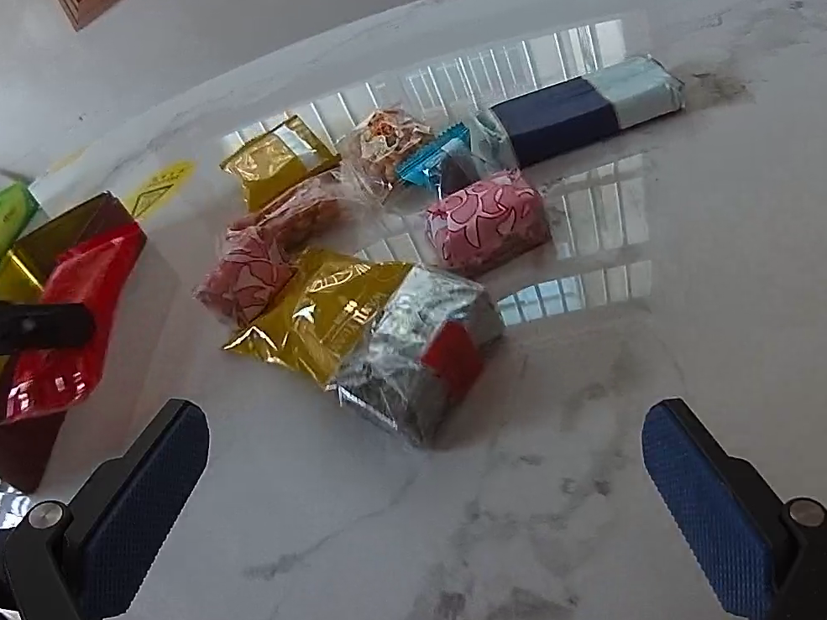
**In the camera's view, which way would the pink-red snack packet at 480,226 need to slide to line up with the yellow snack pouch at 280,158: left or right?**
left

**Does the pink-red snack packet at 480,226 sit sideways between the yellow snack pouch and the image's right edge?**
yes

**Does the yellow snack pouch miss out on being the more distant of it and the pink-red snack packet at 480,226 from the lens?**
no

